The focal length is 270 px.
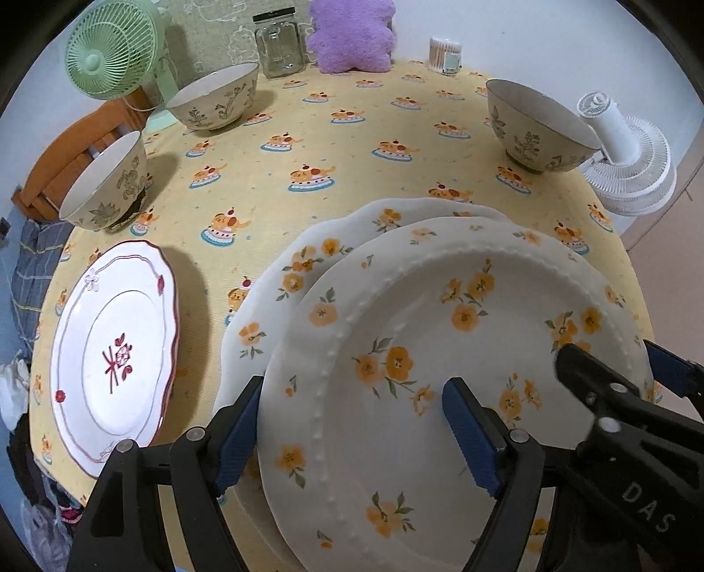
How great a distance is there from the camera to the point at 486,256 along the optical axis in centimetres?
12.5

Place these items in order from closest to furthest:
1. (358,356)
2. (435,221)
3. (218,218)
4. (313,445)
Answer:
(313,445) → (358,356) → (435,221) → (218,218)

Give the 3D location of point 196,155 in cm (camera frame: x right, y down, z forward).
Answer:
(-19.2, -18.4, 24.8)

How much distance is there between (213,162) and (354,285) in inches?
9.54

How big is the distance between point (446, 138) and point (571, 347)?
9.32 inches

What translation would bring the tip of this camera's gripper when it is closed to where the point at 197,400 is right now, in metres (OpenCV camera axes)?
(-0.099, 0.024, 0.012)

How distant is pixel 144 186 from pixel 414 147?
0.319m

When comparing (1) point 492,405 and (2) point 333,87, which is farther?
(2) point 333,87

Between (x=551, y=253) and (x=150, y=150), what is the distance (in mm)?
506

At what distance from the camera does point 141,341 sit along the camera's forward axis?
5.96 inches

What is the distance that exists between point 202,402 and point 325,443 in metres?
0.097

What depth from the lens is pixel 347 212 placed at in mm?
191

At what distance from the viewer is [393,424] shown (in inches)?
4.48

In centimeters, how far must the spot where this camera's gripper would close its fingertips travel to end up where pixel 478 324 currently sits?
7.0

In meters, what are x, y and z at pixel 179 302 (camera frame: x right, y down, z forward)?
(-0.130, -0.004, 0.170)

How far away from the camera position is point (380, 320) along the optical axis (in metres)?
0.121

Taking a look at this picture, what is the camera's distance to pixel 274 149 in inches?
9.19

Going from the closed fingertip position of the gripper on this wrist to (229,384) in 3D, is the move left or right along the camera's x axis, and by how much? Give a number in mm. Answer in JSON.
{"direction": "left", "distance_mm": 57}

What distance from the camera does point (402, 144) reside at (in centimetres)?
22.6

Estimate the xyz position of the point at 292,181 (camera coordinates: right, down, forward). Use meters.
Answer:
(-0.053, -0.108, 0.210)

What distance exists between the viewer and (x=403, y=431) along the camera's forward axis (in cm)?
11.3

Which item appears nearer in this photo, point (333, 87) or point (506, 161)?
point (506, 161)

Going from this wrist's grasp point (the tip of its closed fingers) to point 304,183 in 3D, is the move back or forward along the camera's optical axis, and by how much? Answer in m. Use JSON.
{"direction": "forward", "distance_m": 0.077}

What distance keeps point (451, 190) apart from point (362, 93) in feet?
0.717

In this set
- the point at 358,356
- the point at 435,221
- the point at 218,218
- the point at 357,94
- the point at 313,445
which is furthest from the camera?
the point at 357,94

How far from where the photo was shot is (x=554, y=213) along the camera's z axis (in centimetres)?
19.0

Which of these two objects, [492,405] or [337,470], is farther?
[492,405]
